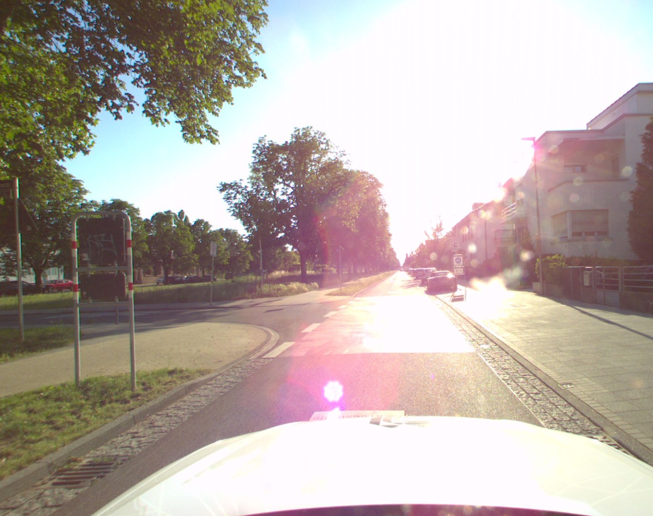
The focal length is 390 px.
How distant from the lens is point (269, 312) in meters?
16.0

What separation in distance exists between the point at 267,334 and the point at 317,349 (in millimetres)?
2648

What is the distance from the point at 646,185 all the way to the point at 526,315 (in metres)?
10.0

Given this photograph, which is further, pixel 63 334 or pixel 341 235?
pixel 341 235

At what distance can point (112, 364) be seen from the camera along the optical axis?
7.23m

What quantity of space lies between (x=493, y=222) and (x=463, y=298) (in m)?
30.8

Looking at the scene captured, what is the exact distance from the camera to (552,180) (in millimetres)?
22208

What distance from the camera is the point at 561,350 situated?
6057 mm

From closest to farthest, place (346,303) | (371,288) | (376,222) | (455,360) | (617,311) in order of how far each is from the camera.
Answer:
1. (455,360)
2. (617,311)
3. (346,303)
4. (371,288)
5. (376,222)

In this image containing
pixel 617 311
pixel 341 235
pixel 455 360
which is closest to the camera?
pixel 455 360

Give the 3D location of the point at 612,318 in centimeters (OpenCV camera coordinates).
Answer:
(692, 145, 833)

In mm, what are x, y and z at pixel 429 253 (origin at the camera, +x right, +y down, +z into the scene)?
(19405, -741, 70379)

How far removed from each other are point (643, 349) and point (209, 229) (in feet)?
229

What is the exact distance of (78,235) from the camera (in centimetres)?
598

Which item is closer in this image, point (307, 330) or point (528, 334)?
point (528, 334)

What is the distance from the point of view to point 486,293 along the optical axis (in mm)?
19080

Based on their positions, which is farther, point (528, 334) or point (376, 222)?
point (376, 222)

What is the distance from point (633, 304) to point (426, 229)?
65529mm

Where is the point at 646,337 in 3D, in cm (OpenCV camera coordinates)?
(580, 142, 611)

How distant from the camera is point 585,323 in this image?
26.6 feet

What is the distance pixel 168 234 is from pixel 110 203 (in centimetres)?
1100

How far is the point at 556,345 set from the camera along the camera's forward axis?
21.1 feet

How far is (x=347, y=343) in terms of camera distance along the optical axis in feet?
26.9
